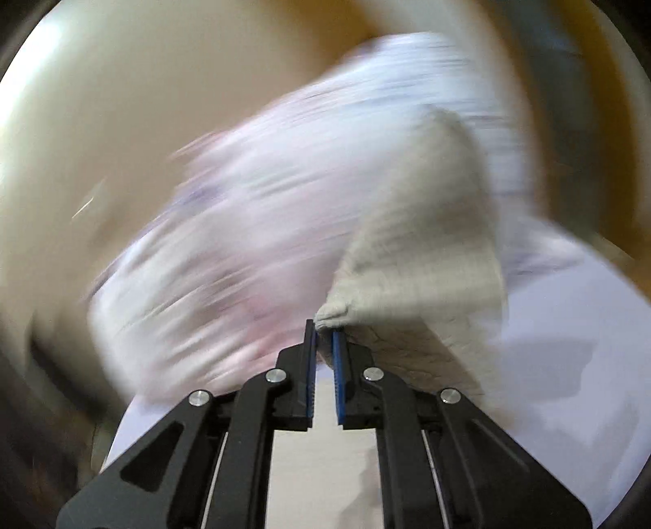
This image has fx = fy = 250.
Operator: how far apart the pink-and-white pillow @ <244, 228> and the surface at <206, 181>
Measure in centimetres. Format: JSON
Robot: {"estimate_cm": 12.8}
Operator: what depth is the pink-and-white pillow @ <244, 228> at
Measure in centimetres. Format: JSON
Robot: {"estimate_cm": 37.8}
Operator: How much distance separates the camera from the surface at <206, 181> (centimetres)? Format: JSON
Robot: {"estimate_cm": 39.8}
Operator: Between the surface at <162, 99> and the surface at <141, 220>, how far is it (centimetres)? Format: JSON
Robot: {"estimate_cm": 29.4}
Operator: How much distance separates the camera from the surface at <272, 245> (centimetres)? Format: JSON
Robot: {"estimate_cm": 34.6}
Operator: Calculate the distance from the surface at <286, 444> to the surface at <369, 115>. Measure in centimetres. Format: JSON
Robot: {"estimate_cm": 42.5}
